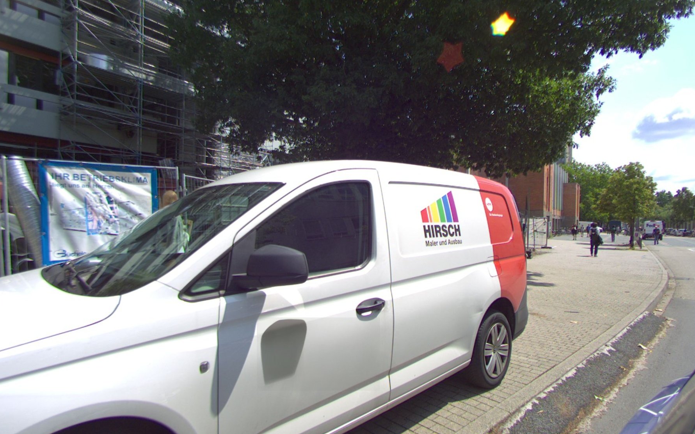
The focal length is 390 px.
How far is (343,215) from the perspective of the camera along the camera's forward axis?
2.60 m

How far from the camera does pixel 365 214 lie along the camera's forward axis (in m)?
2.45

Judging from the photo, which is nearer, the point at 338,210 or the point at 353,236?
the point at 338,210

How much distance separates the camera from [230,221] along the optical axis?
1825mm

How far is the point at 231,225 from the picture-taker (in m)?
1.78

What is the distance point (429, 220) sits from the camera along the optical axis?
109 inches

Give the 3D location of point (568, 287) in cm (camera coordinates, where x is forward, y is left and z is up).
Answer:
(837, -472, -145)

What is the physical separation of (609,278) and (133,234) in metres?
11.3

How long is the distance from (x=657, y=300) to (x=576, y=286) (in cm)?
142

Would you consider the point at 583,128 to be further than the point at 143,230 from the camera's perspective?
Yes

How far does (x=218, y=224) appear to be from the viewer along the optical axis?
188 centimetres

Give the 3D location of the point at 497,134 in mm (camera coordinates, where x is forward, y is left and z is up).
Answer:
(15566, -5980, 3165)

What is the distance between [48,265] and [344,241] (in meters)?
1.85

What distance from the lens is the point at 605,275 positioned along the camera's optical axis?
10685 millimetres

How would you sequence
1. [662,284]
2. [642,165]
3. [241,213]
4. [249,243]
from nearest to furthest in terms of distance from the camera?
[241,213]
[249,243]
[662,284]
[642,165]

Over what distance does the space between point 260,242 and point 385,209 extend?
144cm

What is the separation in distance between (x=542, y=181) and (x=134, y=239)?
4776 centimetres

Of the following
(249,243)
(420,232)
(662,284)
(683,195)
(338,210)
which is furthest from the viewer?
(683,195)

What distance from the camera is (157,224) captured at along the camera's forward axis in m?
2.87

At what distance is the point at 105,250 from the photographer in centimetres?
265

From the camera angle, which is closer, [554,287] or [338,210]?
[338,210]

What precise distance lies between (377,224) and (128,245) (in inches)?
68.6

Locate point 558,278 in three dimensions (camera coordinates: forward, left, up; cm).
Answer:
(962, -519, -145)
